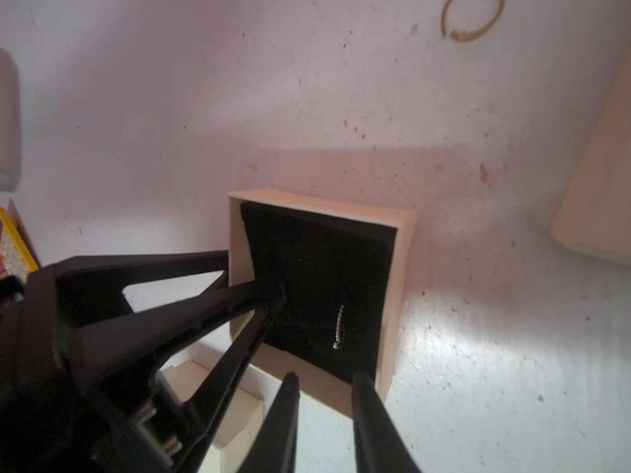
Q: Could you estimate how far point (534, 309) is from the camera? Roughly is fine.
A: approximately 104 millimetres
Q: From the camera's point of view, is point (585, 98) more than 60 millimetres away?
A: yep
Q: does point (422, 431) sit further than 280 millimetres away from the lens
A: nope
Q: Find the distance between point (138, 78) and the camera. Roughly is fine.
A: approximately 210 millimetres
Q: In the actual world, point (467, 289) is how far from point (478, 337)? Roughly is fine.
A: approximately 21 millimetres
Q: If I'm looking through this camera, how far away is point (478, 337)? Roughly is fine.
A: approximately 116 millimetres
